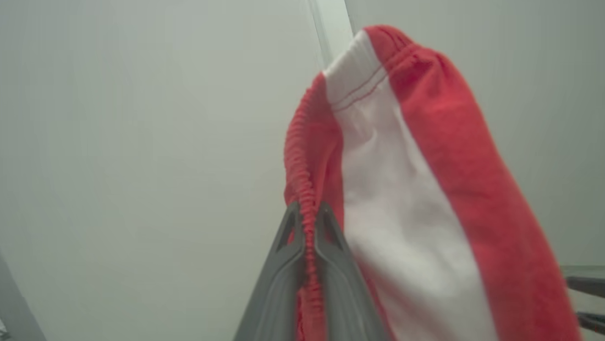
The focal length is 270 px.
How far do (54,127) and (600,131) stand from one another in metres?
1.04

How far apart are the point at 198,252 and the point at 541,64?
0.86m

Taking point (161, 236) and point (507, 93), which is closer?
point (161, 236)

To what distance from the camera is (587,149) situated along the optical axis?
560 millimetres

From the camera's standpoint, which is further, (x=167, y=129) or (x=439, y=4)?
(x=439, y=4)

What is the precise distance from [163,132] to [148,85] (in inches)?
3.69

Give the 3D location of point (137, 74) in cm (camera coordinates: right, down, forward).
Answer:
(-31.3, -18.2, 53.1)

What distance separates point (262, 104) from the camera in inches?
29.93

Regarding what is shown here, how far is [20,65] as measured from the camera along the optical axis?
0.40 meters

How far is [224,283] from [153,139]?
1.125ft

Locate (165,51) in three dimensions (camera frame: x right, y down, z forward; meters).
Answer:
(-0.282, -0.245, 0.581)

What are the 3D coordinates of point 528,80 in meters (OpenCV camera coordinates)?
(0.518, -0.208, 0.598)

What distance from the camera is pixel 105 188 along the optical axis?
0.47m

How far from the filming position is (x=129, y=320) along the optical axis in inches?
17.89

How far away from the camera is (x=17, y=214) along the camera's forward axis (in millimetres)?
376

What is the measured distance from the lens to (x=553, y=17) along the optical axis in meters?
0.55

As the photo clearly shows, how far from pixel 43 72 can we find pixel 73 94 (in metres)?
0.05

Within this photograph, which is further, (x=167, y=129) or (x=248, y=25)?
(x=248, y=25)

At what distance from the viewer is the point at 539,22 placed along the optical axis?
56.8cm

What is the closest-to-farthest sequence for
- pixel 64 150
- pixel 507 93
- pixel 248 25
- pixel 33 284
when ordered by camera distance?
pixel 33 284 → pixel 64 150 → pixel 507 93 → pixel 248 25

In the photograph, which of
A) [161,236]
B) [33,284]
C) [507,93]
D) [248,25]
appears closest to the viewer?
[33,284]

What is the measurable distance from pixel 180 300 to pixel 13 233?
28.3cm

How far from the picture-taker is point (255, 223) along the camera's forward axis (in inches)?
27.42
